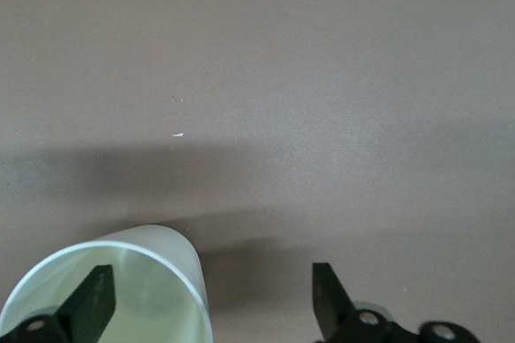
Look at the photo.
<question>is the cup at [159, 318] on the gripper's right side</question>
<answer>Nope</answer>
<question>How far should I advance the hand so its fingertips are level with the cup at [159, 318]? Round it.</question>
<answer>1 in</answer>
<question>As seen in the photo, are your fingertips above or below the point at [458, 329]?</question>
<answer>Above</answer>
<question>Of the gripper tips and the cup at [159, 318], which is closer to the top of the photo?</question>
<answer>The gripper tips</answer>
